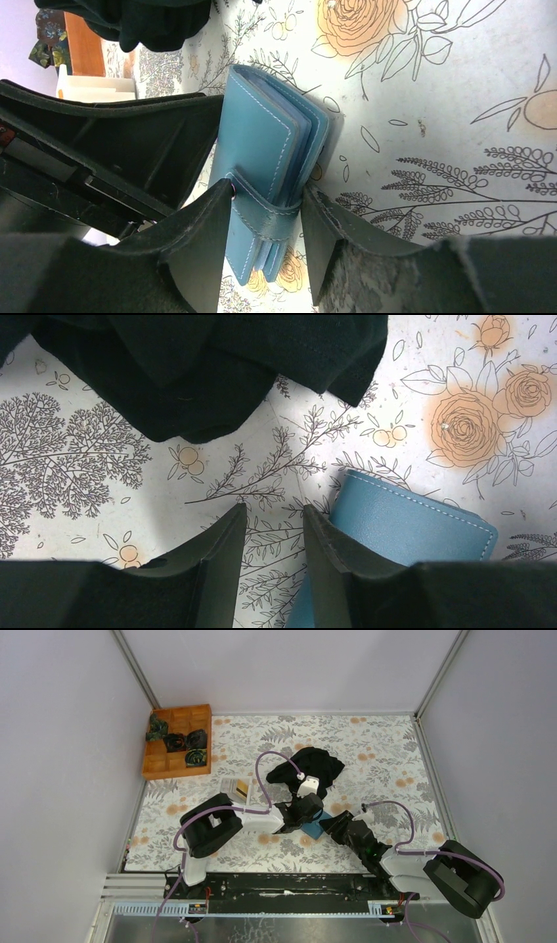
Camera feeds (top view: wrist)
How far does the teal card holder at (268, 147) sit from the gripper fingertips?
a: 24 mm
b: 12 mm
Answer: a
